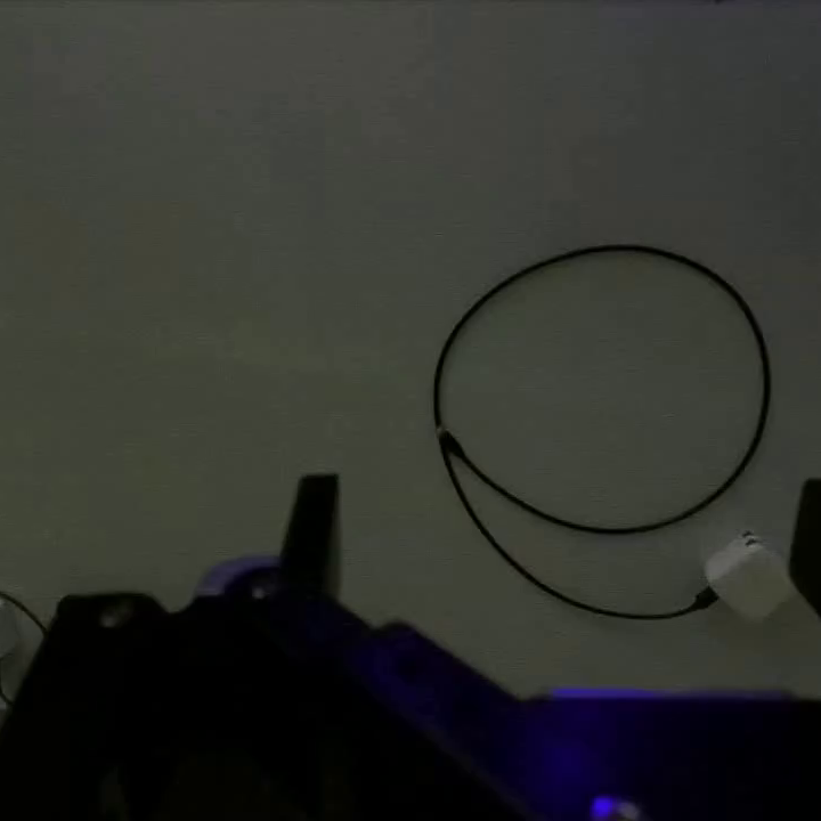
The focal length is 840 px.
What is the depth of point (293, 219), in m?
0.582
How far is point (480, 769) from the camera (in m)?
0.075
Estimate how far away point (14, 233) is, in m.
0.626
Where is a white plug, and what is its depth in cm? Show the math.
Location: (748, 577)
Endpoints: (723, 600), (775, 554)
Span in the image = sqrt((775 - 723)^2 + (600 - 554)^2) = 69 px
Physical span ≈ 4.6 cm
Distance from the camera = focal length * physical span / span in the image = 840 * 4.6 / 69 = 56.0 cm
